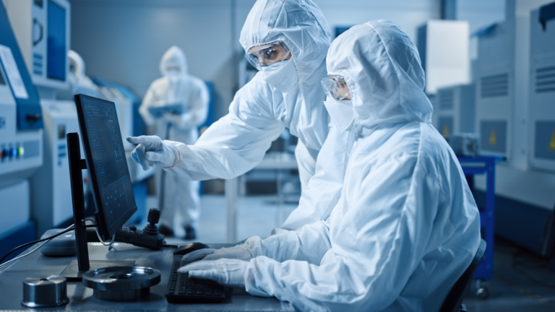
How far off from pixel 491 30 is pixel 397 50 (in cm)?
286

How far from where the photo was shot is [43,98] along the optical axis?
2.27 meters

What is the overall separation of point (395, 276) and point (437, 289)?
160mm

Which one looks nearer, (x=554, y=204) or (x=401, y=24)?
(x=554, y=204)

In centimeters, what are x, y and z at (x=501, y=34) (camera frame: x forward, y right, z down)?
(306, 166, -90)

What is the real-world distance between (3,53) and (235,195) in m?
1.53

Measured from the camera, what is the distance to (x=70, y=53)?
3.23 m

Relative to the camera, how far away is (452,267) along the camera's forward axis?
0.84m

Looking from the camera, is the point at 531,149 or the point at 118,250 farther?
the point at 531,149

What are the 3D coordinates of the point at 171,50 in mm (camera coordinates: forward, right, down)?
(3893, -994, -987)

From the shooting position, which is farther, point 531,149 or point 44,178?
point 531,149

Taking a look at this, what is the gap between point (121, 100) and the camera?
358 cm

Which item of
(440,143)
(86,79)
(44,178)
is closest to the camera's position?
(440,143)

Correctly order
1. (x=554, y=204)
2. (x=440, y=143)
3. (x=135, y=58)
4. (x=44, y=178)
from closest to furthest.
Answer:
(x=440, y=143) → (x=44, y=178) → (x=554, y=204) → (x=135, y=58)

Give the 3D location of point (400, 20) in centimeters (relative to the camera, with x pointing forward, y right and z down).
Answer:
(546, 162, -179)

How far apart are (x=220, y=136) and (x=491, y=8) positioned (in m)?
5.19

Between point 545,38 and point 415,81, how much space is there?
2168 mm

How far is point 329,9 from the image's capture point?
5430mm

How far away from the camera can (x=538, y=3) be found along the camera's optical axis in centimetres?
278

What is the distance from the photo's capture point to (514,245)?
3.20m

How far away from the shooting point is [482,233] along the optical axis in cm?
227

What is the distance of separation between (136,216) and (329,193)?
2.97 m

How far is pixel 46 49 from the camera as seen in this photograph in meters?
2.16
